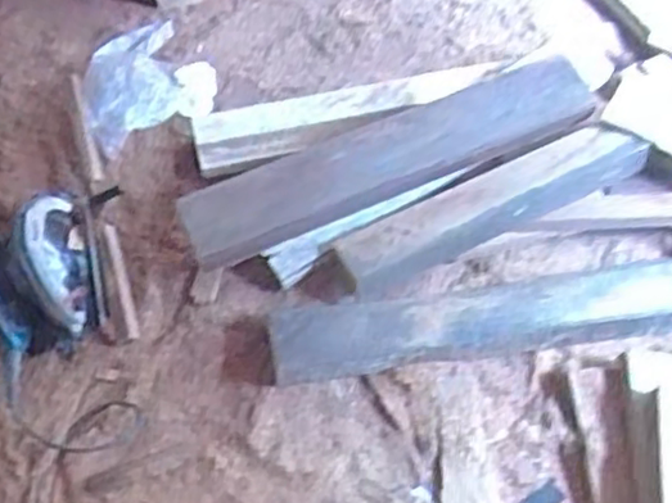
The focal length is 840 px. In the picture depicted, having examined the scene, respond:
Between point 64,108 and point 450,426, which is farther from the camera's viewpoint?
point 64,108

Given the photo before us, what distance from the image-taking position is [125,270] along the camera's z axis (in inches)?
47.99

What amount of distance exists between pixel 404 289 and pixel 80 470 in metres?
0.488

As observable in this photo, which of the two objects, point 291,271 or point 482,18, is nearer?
point 291,271

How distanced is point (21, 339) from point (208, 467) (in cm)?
29.3

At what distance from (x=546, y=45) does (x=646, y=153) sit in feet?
0.806

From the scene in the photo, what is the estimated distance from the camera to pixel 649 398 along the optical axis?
1.032 m

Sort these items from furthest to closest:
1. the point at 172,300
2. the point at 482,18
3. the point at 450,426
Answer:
the point at 482,18 → the point at 172,300 → the point at 450,426

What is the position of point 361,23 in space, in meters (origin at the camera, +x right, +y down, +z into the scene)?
(0.041, -0.363, 1.342)

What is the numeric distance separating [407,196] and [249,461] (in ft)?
1.333

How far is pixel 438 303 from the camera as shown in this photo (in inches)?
43.97

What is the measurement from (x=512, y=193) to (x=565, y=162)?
0.081 m

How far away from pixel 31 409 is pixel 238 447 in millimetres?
287

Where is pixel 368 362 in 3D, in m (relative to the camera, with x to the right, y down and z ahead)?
(0.041, 0.142, 1.074)

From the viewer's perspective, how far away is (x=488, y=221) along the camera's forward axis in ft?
3.674

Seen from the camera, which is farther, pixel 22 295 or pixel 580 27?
pixel 580 27

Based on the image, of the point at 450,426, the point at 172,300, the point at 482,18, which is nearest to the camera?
the point at 450,426

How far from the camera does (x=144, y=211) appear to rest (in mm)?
1251

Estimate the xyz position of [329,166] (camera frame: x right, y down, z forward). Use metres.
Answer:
(-0.009, -0.114, 1.127)

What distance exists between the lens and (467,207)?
3.663 ft

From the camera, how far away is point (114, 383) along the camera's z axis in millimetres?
1131

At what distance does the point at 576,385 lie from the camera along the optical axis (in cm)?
107.9

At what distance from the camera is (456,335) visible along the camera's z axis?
107.0 cm
